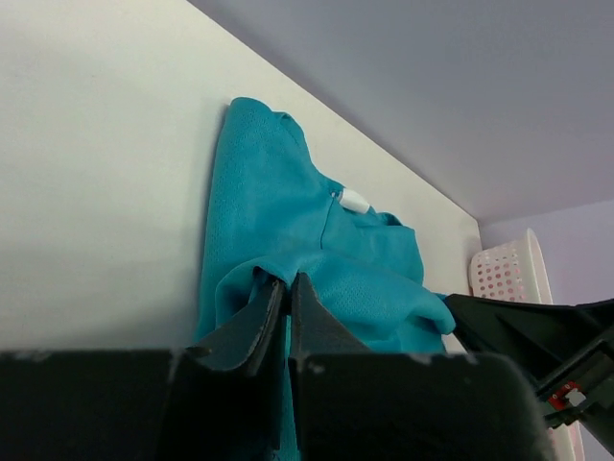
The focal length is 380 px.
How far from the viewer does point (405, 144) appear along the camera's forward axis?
1.276 feet

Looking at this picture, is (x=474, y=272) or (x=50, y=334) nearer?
(x=50, y=334)

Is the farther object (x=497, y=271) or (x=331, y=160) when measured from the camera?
(x=497, y=271)

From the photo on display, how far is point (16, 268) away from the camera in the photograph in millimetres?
112

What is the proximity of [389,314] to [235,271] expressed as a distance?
82mm

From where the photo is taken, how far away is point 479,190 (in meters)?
0.543

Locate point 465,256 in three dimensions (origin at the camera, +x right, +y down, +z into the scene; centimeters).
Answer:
(24.1, 3.3, 56.5)

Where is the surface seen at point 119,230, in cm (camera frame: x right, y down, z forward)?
(-6.9, -0.1, 14.0)

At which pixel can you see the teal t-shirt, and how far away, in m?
(269, 202), 0.194 m

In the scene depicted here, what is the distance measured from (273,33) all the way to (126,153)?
0.133 meters

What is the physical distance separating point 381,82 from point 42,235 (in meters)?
0.247

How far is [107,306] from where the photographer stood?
0.132 metres

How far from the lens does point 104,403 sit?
0.030 meters

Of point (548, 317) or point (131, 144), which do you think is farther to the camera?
point (548, 317)

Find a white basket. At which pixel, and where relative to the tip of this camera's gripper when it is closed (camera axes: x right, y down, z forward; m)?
(508, 274), offset (0.279, 0.036, 0.354)

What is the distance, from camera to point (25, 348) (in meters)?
0.110

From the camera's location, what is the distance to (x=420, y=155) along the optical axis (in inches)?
16.31

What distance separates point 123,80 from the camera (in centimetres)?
15.4
